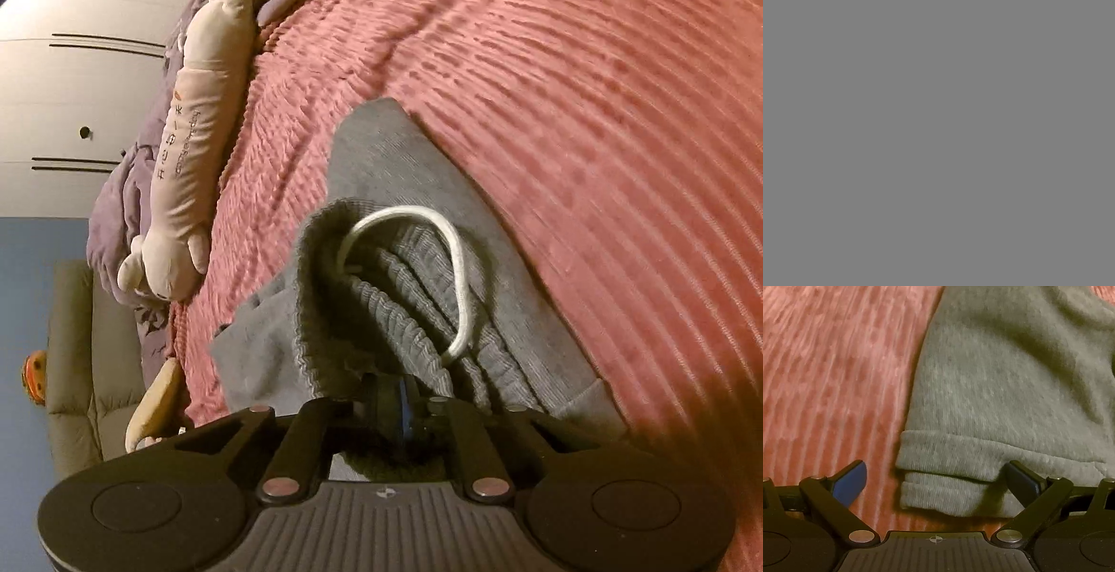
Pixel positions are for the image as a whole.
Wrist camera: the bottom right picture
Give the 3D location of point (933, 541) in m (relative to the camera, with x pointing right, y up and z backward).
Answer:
(-0.001, -0.031, -0.064)

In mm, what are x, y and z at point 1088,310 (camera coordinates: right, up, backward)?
(142, 107, -185)

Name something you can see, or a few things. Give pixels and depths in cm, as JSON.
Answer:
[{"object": "pink ribbed bedspread", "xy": [784, 333], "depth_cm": 18.6}, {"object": "grey sweatpants", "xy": [1018, 356], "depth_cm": 17.6}]

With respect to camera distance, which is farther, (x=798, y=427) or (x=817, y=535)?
(x=798, y=427)

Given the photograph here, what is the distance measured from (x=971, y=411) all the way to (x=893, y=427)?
0.210ft

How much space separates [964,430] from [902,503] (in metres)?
0.064

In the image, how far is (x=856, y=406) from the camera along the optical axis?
0.190 meters

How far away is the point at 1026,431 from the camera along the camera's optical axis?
0.160 meters

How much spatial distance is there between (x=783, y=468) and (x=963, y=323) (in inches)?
7.13

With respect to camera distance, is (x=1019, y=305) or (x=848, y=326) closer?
(x=1019, y=305)

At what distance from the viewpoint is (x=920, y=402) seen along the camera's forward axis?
17.1 cm

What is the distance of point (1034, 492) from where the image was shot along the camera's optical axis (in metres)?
0.106

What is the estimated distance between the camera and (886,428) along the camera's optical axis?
0.191 meters

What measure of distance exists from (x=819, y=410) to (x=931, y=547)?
0.523 ft

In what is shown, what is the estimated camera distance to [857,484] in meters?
0.123

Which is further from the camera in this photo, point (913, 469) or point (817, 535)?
point (913, 469)

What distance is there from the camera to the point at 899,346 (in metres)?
0.207

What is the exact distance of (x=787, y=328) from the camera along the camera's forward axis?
0.188m
